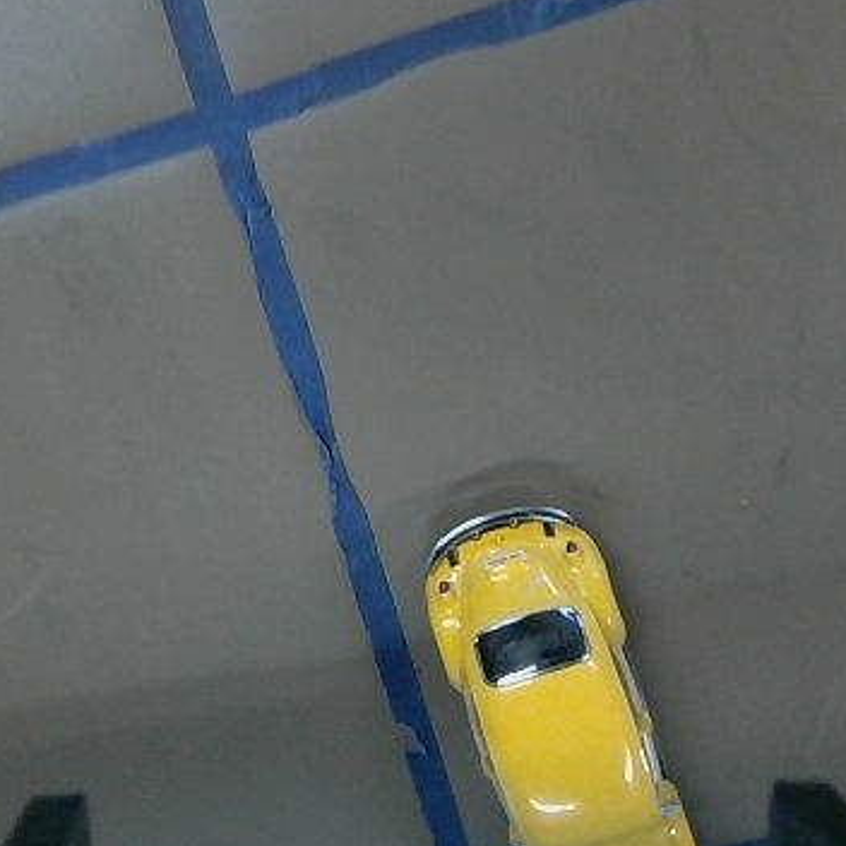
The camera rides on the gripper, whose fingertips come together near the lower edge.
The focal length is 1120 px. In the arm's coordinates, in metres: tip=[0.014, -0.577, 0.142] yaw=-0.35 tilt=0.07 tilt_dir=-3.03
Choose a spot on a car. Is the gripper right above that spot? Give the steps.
Car: pixel (556, 729)
Going straight down, the gripper lands at: (417, 547)
Error right in the image ~ 0.033 m
Error up in the image ~ -0.035 m
Image right, in the arm's axes = (cos(yaw), sin(yaw)) = (cos(-0.35), sin(-0.35)) = (0.939, -0.343)
Image up, in the arm's axes = (-sin(yaw), cos(yaw)) = (0.343, 0.939)
Move = error right * image right + error up * image up = 0.033 * (0.939, -0.343) + (-0.035) * (0.343, 0.939) = (0.019, -0.044) m
Goal = tip + move = (0.014, -0.577) + (0.019, -0.044) = (0.033, -0.621) m
Distance to move = sqrt(0.019**2 + (-0.044)**2) = 0.048 m
Lined up (within 0.02 m)? 0.048 >= 0.02, so no
